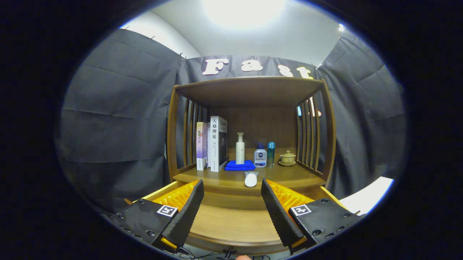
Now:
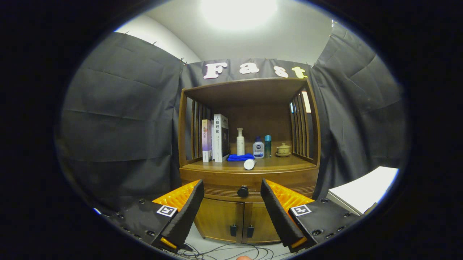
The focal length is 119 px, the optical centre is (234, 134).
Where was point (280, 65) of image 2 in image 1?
[284, 64]
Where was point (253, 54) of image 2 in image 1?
[257, 51]
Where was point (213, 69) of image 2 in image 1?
[213, 65]
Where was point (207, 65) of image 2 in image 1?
[207, 60]
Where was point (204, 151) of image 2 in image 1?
[199, 159]
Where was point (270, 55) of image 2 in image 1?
[274, 53]
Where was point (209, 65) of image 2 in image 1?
[209, 61]
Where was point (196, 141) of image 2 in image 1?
[190, 145]
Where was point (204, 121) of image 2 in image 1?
[199, 124]
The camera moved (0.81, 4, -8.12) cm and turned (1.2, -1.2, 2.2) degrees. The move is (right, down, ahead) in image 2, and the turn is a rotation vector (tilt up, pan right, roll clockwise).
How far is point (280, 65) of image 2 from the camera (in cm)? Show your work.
Match in image 1: (284, 64)
Lens distortion: too large to triangulate
Depth: about 125.5 cm
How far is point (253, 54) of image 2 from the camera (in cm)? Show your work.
Match in image 1: (257, 51)
Lens distortion: too large to triangulate
Depth: about 162.0 cm
